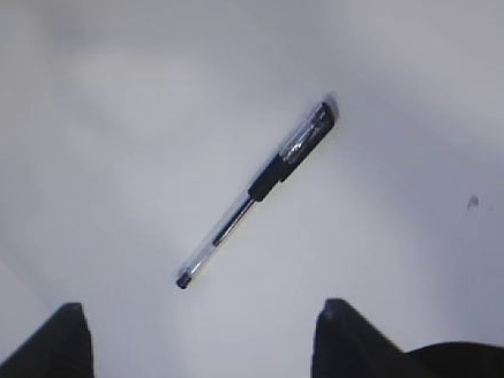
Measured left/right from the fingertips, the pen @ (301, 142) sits 6 centimetres right.
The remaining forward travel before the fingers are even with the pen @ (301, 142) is 19 centimetres.
